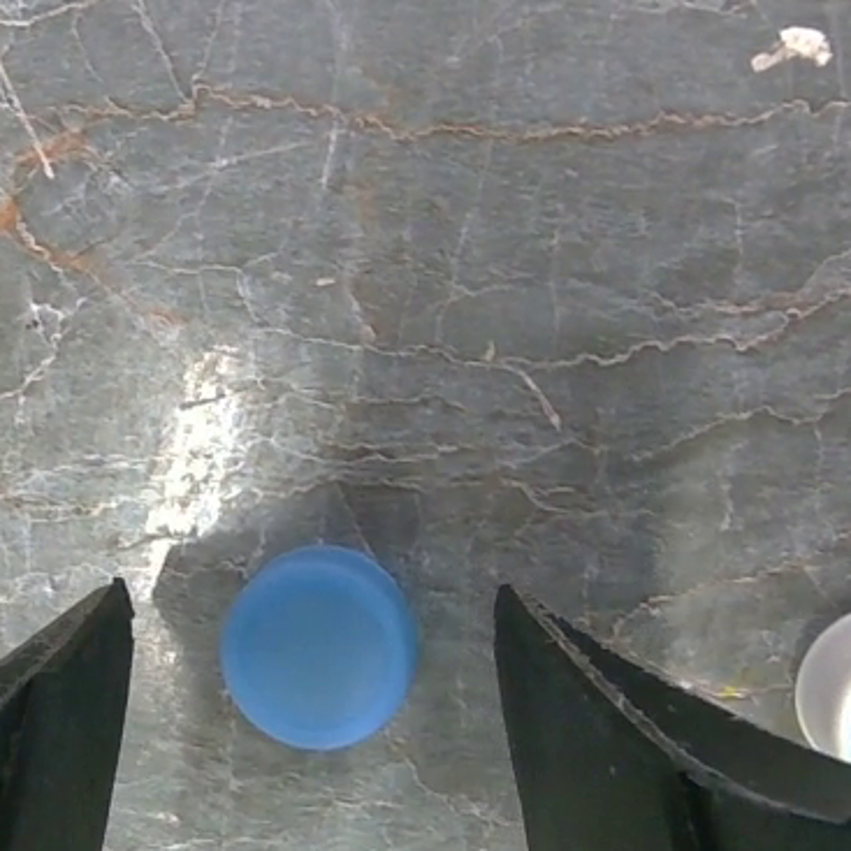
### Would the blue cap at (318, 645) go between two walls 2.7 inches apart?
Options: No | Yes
Yes

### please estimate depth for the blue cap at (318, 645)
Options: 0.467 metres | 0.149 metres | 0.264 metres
0.149 metres

